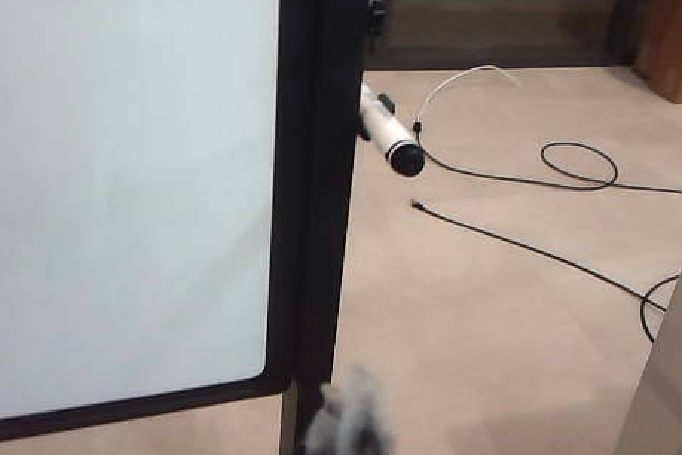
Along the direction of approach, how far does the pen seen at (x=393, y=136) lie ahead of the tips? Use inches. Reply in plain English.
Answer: Close to 7.4 inches.
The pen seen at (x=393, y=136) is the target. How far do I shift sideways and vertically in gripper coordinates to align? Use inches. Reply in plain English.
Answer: Shift 0.1 inches to the left and 2.6 inches down.
